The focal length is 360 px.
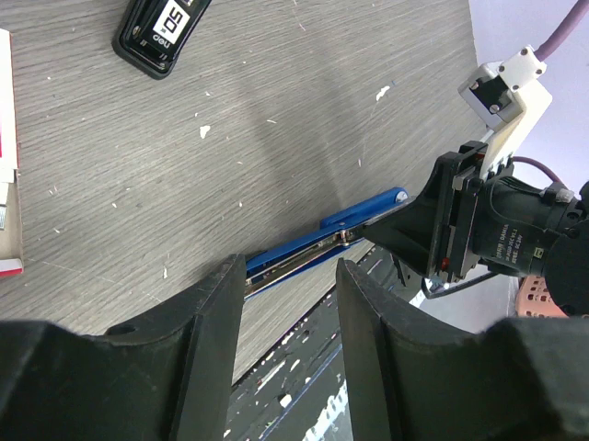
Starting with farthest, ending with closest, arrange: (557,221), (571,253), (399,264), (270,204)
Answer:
(399,264)
(270,204)
(557,221)
(571,253)

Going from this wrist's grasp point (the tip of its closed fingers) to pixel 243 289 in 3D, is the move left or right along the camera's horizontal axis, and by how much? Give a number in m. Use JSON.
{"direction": "left", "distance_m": 0.018}

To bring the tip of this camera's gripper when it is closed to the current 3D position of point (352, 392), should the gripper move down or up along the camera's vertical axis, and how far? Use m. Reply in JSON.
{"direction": "down", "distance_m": 0.033}

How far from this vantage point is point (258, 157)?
0.982 feet

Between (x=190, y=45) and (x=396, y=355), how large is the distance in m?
0.258

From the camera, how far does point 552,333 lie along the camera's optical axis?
0.034 metres

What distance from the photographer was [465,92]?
0.764ft

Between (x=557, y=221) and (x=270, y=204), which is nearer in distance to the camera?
(x=557, y=221)

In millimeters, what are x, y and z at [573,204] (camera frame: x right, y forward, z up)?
(176, 225, 11)

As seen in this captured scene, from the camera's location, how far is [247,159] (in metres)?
0.292

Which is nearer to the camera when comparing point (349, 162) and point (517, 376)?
point (517, 376)

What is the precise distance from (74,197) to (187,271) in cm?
8.9

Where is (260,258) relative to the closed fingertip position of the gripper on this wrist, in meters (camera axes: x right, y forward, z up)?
(-0.025, 0.137, -0.012)

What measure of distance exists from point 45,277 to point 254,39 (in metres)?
0.227

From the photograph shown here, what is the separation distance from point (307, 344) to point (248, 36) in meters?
0.281

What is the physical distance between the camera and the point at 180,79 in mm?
251

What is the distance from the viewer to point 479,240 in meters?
0.254

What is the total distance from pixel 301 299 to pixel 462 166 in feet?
0.604

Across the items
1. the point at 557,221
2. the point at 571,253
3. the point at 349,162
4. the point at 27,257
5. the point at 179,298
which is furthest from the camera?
the point at 349,162

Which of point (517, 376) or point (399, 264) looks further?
point (399, 264)

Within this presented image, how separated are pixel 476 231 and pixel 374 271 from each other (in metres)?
0.179

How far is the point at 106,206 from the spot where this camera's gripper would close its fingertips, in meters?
0.139

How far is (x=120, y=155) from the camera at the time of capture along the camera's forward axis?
0.227 m

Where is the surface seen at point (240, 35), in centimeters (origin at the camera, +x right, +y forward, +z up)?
(-4.2, 28.1, 14.6)

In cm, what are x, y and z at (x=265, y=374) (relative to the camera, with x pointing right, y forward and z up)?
(-2.6, 31.9, -13.5)

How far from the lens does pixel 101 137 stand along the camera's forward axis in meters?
0.219

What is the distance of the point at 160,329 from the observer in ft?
0.239
